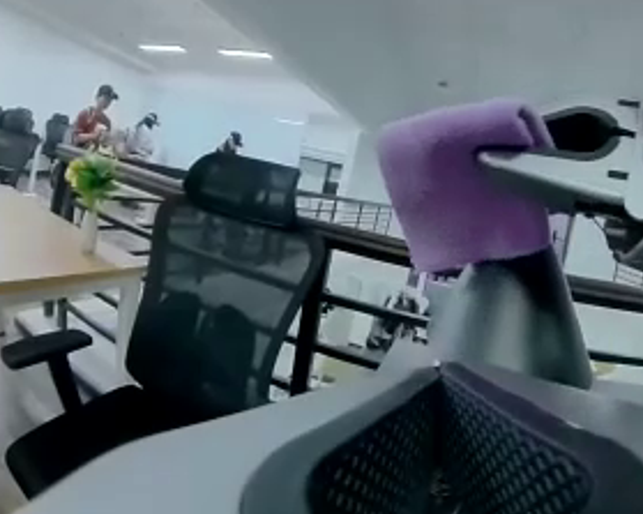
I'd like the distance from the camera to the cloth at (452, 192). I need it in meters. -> The camera is 0.222 meters from the cloth at (452, 192).
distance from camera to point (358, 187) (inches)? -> Around 239.7 inches.
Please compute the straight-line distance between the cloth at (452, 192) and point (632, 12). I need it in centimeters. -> Close to 369.2 centimeters.
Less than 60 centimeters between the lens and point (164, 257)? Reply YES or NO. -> NO.
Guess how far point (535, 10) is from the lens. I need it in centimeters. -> It's about 230.3 centimeters away.
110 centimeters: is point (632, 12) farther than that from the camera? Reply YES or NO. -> YES.
